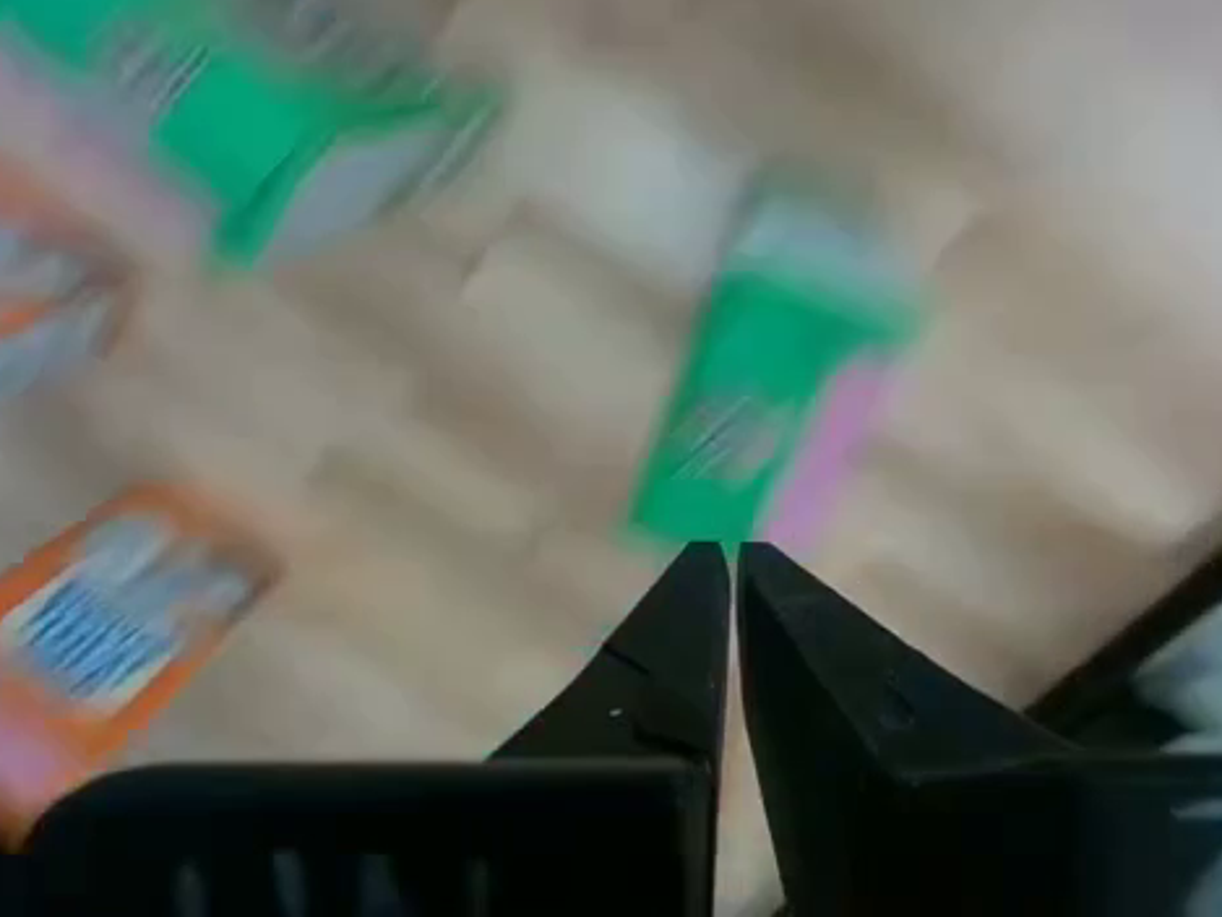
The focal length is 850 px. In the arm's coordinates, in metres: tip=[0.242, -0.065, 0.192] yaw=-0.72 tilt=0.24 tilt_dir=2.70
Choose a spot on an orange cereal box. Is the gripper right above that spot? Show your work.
Orange cereal box: at (1, 709)
Going straight down, the gripper lands at: (801, 382)
Offset right in the picture: about -0.246 m
Offset up in the picture: about -0.131 m
Picture right, in the arm's axes = (cos(yaw), sin(yaw)) = (cos(-0.72), sin(-0.72)) = (0.752, -0.659)
Picture up, in the arm's axes = (-sin(yaw), cos(yaw)) = (0.659, 0.752)
Move = offset right * picture right + offset up * picture up = -0.246 * (0.752, -0.659) + (-0.131) * (0.659, 0.752) = (-0.271, 0.064) m
Goal = tip + move = (0.242, -0.065) + (-0.271, 0.064) = (-0.029, -0.001) m
Length of the move = sqrt((-0.271)^2 + 0.064^2) = 0.278 m
Lined up (within 0.02 m)? 0.278 >= 0.02, so no
